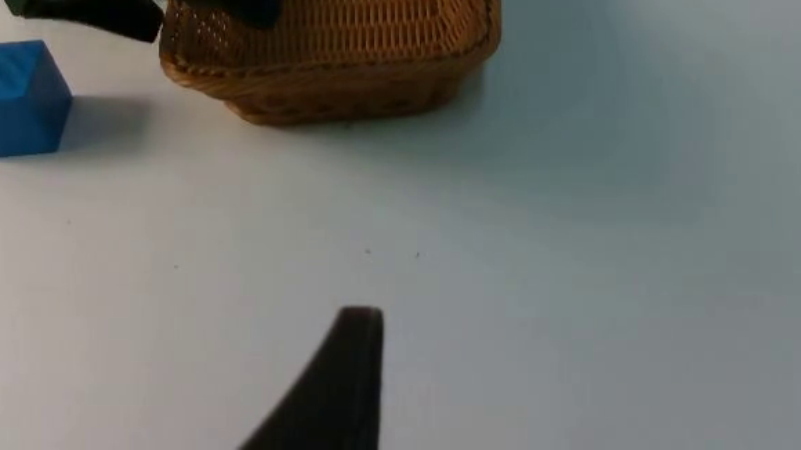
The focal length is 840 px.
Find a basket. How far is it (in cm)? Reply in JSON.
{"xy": [350, 83], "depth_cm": 46.6}
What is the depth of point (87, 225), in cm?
48.5
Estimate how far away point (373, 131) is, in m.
0.517
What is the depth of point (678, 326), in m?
0.420
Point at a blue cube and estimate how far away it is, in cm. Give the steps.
Pixel: (17, 98)
Edge pixels: (24, 42), (24, 155)
Size in the image = 155 - 42 = 113 px
True size ≈ 6.9 cm
Distance from the camera = focal length * true size / size in the image = 840 * 6.9 / 113 = 51.3 cm
